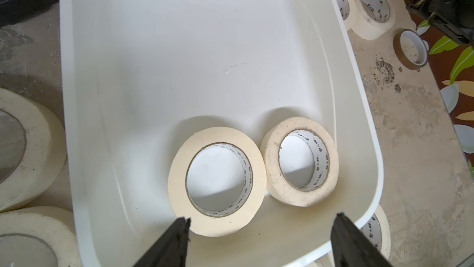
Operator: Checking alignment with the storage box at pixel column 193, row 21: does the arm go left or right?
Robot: left
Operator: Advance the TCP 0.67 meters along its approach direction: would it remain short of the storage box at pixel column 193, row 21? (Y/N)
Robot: N
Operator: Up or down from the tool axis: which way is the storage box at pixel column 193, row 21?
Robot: up
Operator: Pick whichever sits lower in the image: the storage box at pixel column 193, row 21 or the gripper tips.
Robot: the gripper tips
